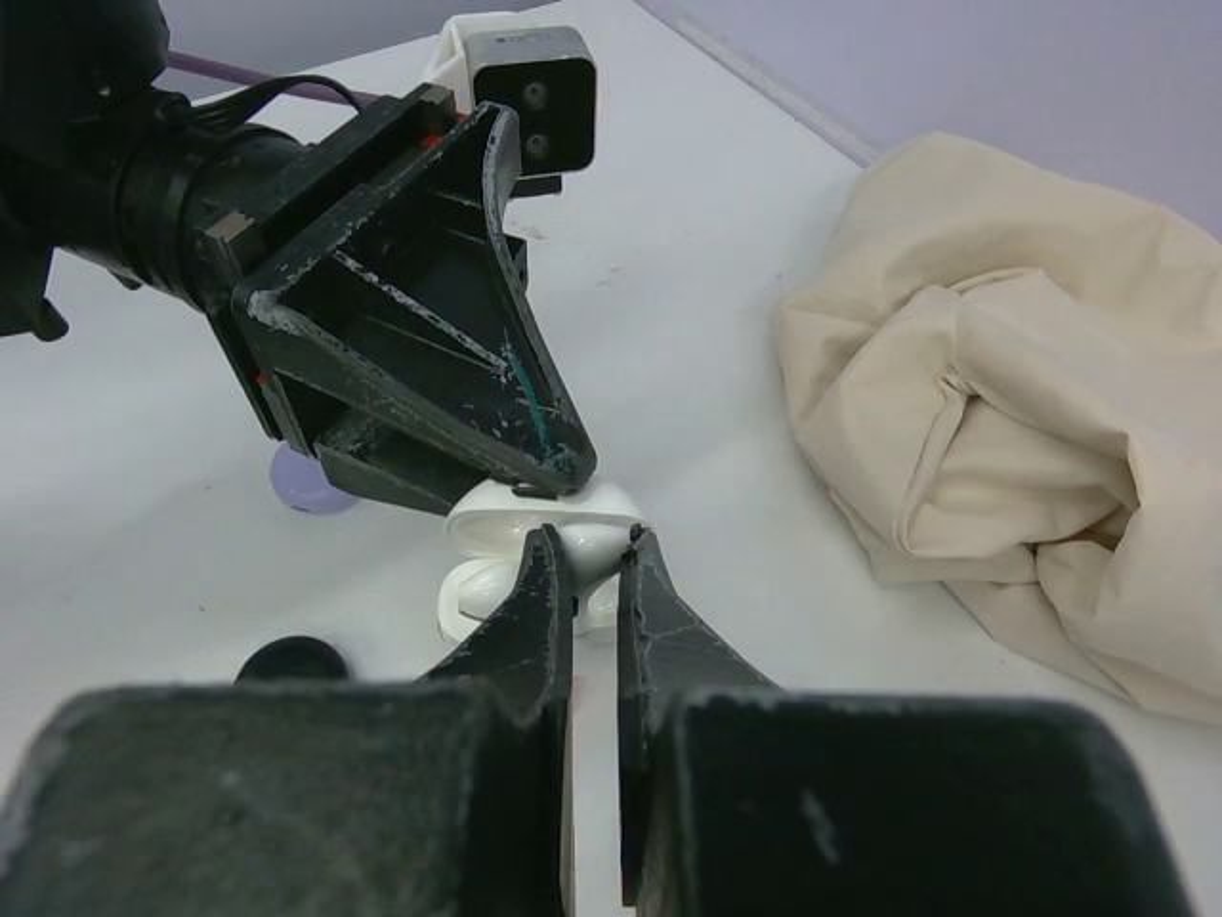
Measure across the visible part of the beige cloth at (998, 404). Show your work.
Real span ~ 27.0 cm
Edge pixels: (998, 151), (998, 639)
Span in the image = 639 - 151 = 488 px
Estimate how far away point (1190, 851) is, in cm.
32.5
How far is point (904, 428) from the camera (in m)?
0.36
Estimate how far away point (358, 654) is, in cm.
34.3
